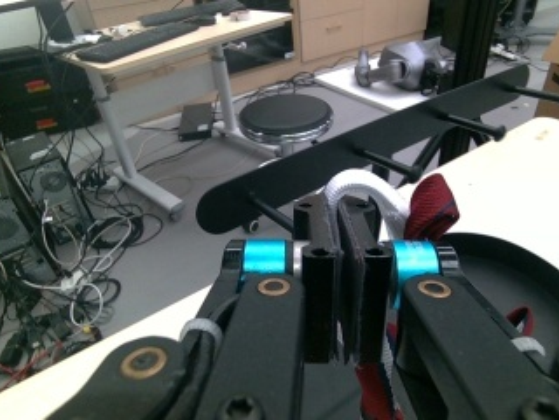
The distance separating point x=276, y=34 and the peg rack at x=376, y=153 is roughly 2.75 metres.
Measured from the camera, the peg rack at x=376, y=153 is 0.21 metres away.
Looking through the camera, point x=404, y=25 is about 3.30 metres away.
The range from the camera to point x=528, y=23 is 3.41 metres.
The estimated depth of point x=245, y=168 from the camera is 1.91 metres.
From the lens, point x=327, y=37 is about 2.90 metres away.
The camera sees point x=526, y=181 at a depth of 0.47 metres.
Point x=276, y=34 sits 2.68 metres from the camera.
